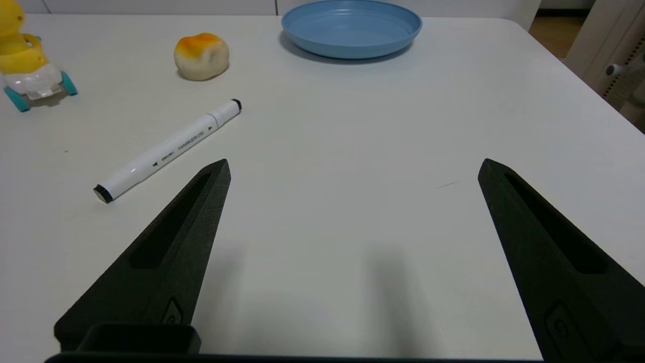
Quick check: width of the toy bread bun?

0.065 m.

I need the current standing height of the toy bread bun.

0.041 m.

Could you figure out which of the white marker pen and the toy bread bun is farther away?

The toy bread bun.

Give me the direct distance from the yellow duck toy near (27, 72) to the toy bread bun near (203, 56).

0.170 m.

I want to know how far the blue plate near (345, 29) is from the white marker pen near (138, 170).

0.383 m.

